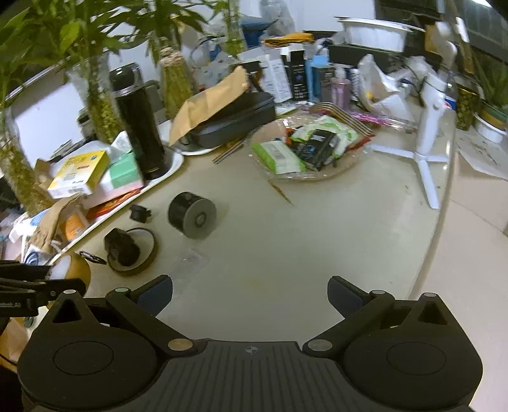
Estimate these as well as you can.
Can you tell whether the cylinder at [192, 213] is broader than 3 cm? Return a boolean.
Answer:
true
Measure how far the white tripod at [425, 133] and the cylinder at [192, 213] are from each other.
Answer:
approx. 41.0 cm
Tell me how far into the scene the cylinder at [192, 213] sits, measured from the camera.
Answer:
approx. 29.9 cm
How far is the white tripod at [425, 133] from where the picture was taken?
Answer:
approx. 31.7 cm
